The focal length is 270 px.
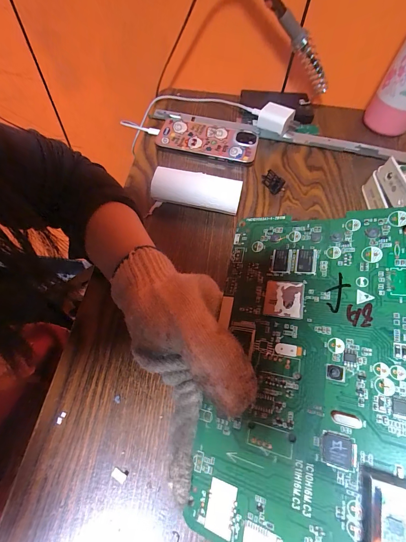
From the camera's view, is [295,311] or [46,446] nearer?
[295,311]

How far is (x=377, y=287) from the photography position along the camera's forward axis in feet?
0.413

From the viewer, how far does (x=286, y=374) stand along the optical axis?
131 millimetres

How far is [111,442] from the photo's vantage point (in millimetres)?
211

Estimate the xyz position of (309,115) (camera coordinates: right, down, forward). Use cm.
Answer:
(16.9, -24.5, 42.5)

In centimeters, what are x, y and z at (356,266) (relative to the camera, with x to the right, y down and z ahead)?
(7.7, -0.2, 13.4)

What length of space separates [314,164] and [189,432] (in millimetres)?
376

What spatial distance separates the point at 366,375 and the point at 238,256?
8.9 centimetres

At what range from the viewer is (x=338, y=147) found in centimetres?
39.4

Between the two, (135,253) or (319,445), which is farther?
(135,253)

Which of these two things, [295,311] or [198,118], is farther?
[198,118]

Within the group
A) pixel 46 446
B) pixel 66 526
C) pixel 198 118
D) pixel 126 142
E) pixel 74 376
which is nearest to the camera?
pixel 66 526

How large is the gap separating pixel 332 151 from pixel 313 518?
42.7 centimetres

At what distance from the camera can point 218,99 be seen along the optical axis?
1.473 ft

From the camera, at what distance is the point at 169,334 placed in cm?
14.6

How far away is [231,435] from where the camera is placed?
13.2 centimetres

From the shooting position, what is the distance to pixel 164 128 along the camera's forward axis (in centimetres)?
40.5

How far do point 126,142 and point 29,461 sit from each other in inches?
23.45

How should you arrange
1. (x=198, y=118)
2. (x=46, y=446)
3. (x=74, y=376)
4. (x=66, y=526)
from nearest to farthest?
1. (x=66, y=526)
2. (x=46, y=446)
3. (x=74, y=376)
4. (x=198, y=118)

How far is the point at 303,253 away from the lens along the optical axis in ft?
0.485

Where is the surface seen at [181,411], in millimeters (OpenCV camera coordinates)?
(-12, 80, 155)

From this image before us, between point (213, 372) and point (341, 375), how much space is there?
5.7 centimetres

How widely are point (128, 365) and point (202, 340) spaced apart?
134 millimetres
